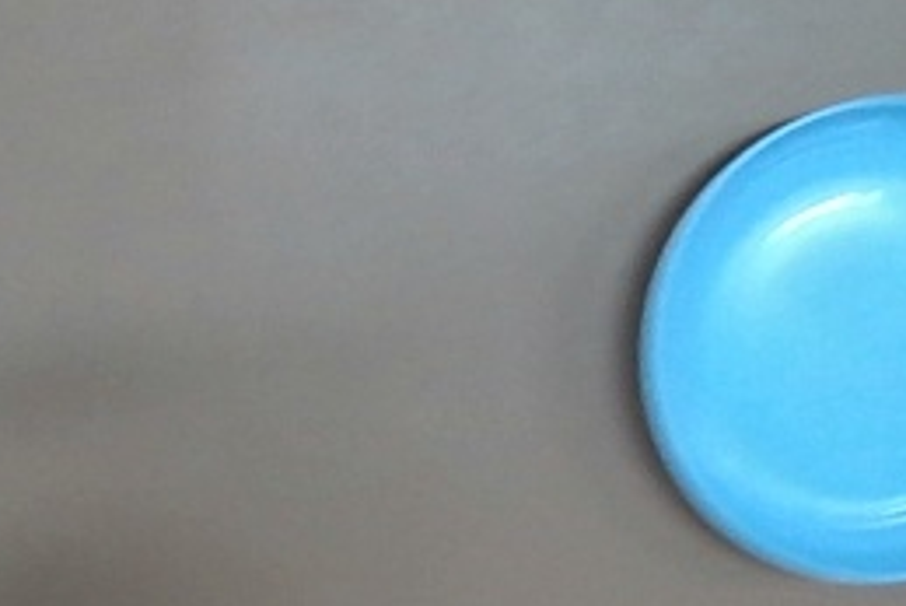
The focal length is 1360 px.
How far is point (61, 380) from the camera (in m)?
0.57
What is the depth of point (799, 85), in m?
0.55
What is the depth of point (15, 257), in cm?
56.1
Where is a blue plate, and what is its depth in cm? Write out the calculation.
Location: (890, 345)
Opposite edges: (890, 96), (890, 579)
Apparent span = 579 - 96 = 483 px
True span ~ 19.6 cm
Depth = focal length * true span / apparent span = 1360 * 19.6 / 483 = 55.2 cm
